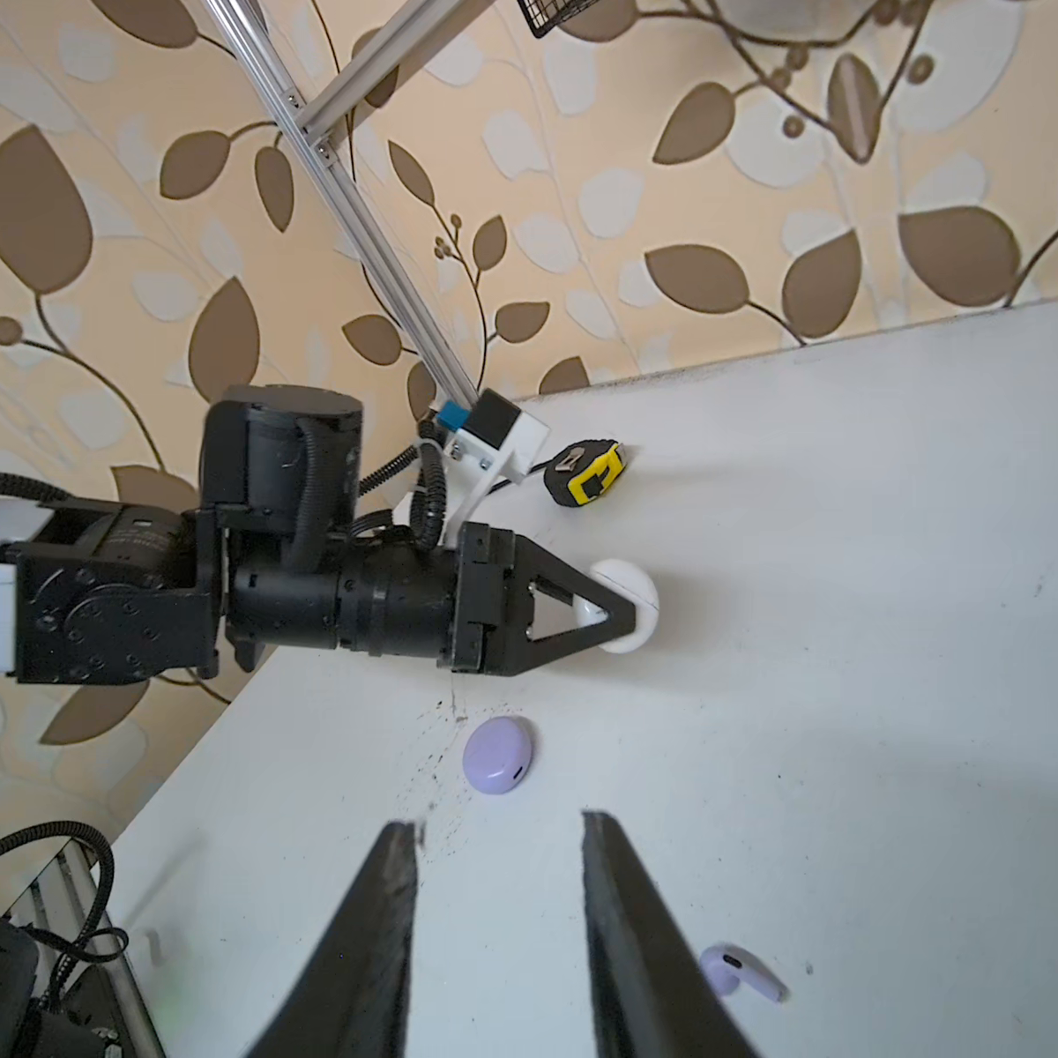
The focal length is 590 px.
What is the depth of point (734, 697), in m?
0.357
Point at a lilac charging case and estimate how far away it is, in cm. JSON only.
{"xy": [497, 747], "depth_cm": 40.4}
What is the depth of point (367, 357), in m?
0.869
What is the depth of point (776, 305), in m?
0.599
